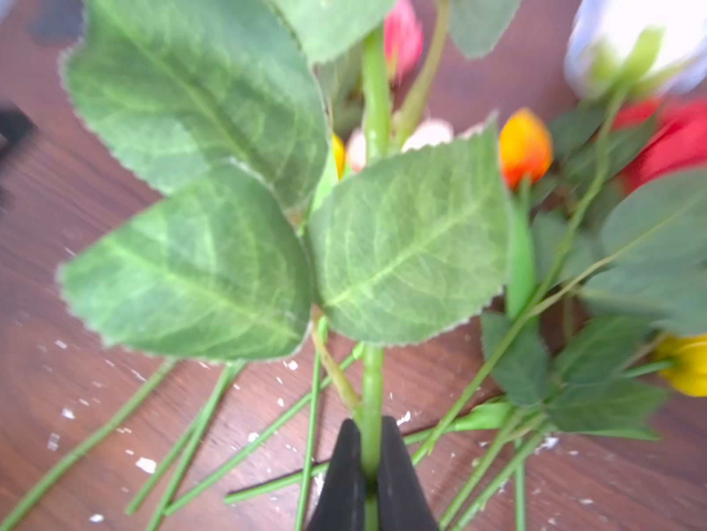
Prompt: Say which is nearer to the lens: pixel column 27, row 322 or pixel column 599, row 24.
Response: pixel column 599, row 24

Prompt: Can you tell if pixel column 615, row 324 is closer to the camera than pixel column 596, row 207?
Response: yes

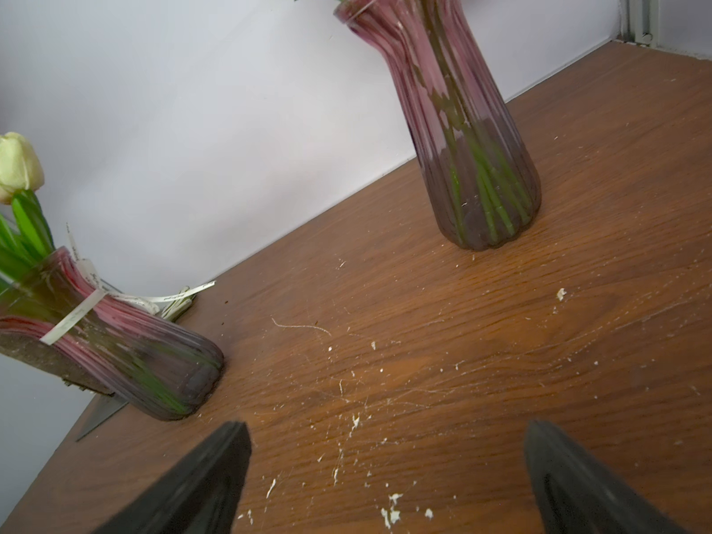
Prompt: Say which is nearer to the lens: pixel column 394, row 463 or pixel column 673, row 361.
Response: pixel column 673, row 361

Prompt: Can you tell if pixel column 557, row 502 is closer to the camera than pixel column 271, row 79?
Response: yes

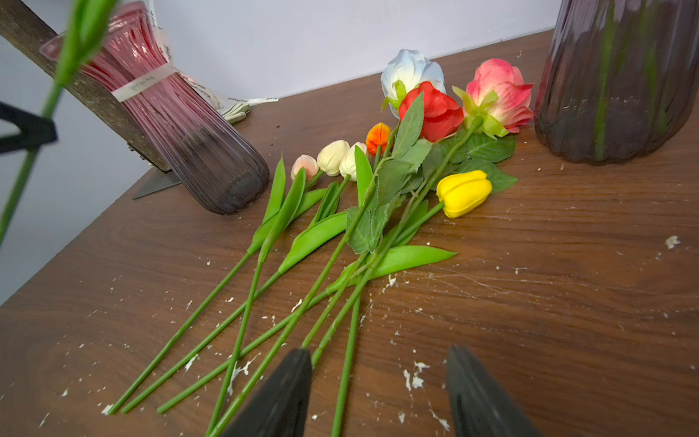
Prompt: Say which is nearer to the lens: pixel column 612, row 180 or pixel column 628, row 48.
Response: pixel column 628, row 48

Prompt: Can you tell if pixel column 509, row 407 is closer to the camera than pixel column 185, row 28?
Response: yes

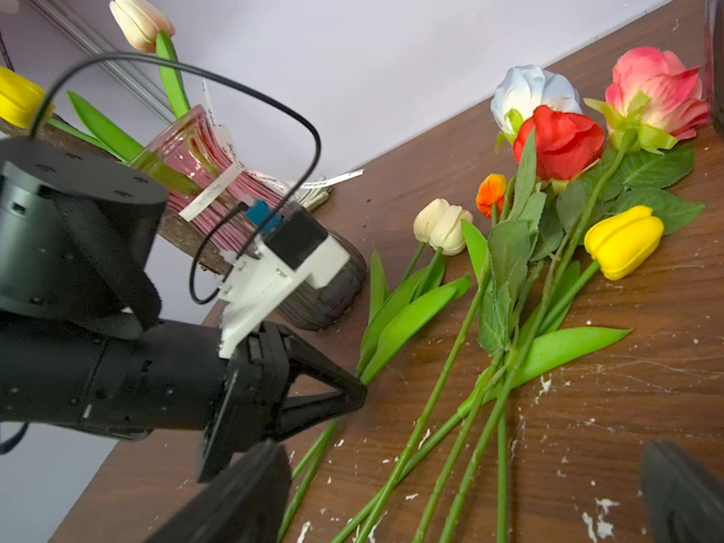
Prompt: Say which is nearer to the lens: pixel column 1, row 383 or pixel column 230, row 519.
Response: pixel column 230, row 519

Prompt: Can you tell if pixel column 424, row 200 is closer to the camera than pixel column 659, row 347?
Response: no

